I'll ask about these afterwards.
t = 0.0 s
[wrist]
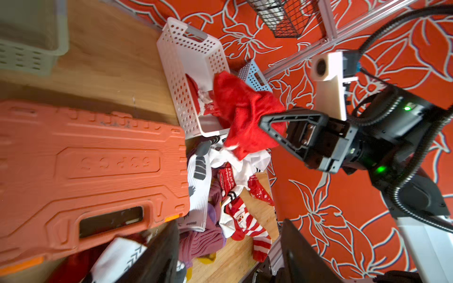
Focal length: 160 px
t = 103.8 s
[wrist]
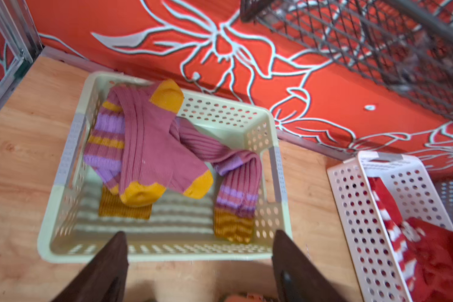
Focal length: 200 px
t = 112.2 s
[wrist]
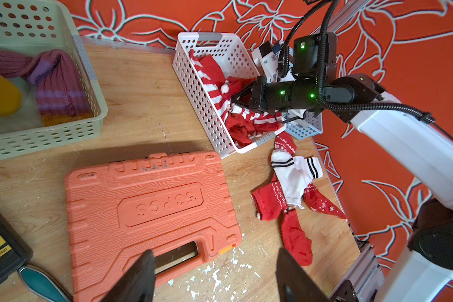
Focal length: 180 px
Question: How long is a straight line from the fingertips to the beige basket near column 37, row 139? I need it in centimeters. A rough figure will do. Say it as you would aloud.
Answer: Thirty-one centimetres

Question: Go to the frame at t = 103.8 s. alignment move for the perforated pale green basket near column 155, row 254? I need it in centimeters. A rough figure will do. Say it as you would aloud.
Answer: Five centimetres to the left, thirteen centimetres down

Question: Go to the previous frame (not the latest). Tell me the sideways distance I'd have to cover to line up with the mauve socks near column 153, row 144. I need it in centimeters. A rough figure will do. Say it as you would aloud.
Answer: Six centimetres to the left

